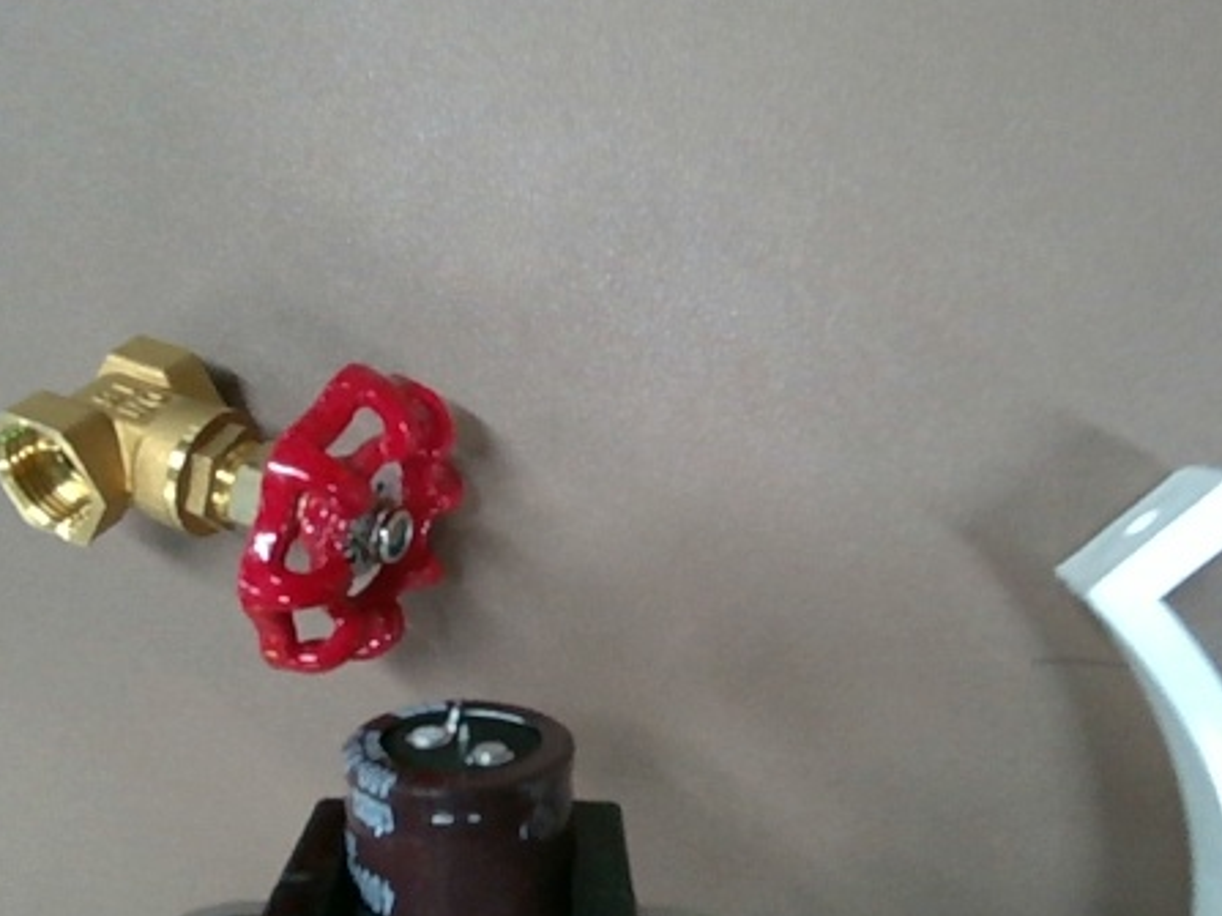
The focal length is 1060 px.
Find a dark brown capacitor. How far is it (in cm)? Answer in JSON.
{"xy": [457, 881], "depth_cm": 12.4}
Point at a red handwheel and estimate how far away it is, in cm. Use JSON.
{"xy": [299, 504], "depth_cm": 15.6}
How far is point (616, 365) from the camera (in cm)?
18.8
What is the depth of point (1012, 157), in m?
0.171
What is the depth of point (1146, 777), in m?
0.171
